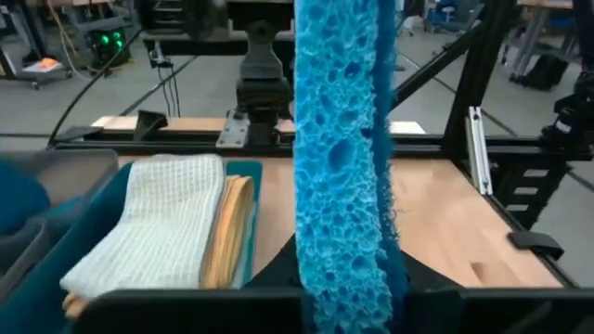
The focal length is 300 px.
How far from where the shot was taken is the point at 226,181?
1.215ft

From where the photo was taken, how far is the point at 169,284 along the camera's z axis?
0.236 metres

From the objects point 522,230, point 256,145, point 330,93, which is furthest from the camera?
point 256,145

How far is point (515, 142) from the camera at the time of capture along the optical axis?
598mm

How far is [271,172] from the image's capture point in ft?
1.701

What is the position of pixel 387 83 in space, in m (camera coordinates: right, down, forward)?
(0.018, -0.018, 0.061)

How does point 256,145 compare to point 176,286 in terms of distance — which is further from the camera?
point 256,145

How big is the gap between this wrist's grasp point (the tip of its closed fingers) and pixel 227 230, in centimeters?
21.5

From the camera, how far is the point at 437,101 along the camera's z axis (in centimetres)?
317.0

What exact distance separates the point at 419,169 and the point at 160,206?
425mm

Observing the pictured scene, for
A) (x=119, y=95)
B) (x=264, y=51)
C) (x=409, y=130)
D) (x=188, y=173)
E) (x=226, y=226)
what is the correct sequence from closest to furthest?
1. (x=226, y=226)
2. (x=188, y=173)
3. (x=264, y=51)
4. (x=409, y=130)
5. (x=119, y=95)

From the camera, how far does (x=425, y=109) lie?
294.8 cm

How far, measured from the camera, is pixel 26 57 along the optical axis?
3.509 meters

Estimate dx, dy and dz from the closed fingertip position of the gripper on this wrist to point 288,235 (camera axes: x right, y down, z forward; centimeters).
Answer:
(-2.5, 6.6, 28.2)

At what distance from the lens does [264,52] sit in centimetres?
49.4

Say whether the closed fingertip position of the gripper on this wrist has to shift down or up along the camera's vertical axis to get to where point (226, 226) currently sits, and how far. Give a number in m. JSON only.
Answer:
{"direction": "down", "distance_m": 0.039}

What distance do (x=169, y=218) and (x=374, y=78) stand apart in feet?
0.989

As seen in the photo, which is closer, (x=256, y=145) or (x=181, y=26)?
(x=181, y=26)

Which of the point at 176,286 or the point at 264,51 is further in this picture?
the point at 264,51

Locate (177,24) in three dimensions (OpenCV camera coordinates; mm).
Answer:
(-93, -112, 229)

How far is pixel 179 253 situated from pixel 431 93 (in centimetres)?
365.9

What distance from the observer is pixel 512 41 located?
3.927m

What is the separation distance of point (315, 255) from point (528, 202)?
0.722 metres

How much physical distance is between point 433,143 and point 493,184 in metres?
0.145

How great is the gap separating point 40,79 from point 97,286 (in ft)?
14.008

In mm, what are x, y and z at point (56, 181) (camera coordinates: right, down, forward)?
(-342, 16, 418)

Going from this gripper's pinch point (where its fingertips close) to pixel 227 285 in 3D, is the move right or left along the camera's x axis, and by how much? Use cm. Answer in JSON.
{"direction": "left", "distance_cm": 7.6}
